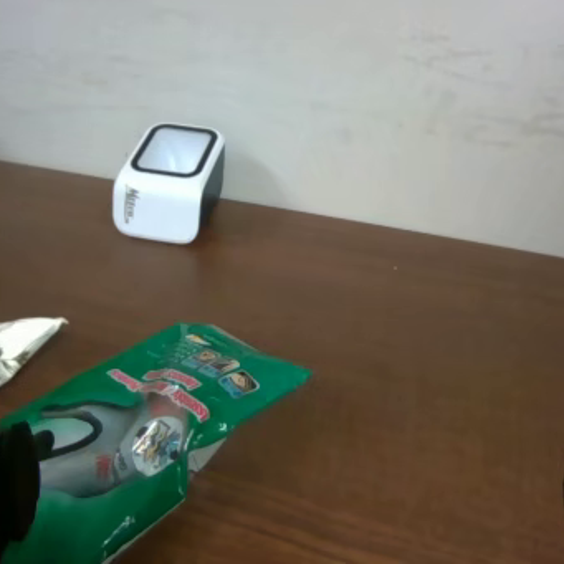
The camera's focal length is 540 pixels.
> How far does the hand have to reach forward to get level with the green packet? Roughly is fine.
Approx. 16 centimeters
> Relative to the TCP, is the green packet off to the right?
No
